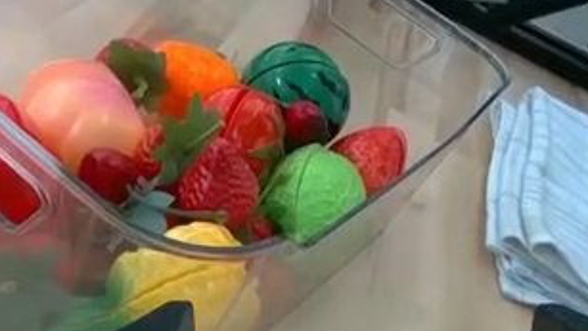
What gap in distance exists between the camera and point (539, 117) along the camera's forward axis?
0.466 m

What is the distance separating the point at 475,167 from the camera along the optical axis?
353 mm

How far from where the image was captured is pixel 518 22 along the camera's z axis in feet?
2.196

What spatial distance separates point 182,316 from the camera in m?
0.097

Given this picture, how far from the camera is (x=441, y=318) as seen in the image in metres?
0.260

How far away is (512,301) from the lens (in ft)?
0.934

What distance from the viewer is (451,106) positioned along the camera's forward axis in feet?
1.258

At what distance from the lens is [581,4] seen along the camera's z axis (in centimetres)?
68.7

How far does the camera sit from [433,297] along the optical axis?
26.8cm
